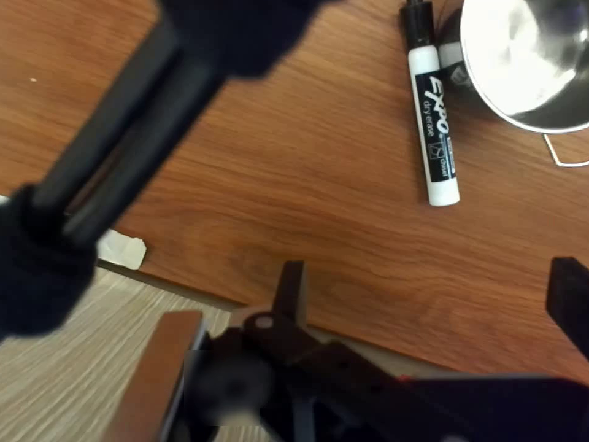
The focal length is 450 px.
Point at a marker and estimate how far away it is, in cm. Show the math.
Location: (430, 107)
Opposite edges: (413, 105), (443, 100)
Span in pixels = sqrt((443 - 413)^2 + (105 - 100)^2) = 30 px
Physical span: about 1.8 cm
Distance = focal length * physical span / span in pixels = 450 * 1.8 / 30 = 27.0 cm
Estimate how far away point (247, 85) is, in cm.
27.8
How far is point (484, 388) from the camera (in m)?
0.090
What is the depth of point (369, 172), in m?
0.294
